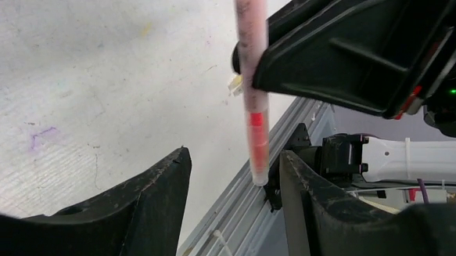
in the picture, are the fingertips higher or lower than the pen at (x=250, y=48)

Lower.

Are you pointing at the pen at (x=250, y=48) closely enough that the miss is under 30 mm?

No.

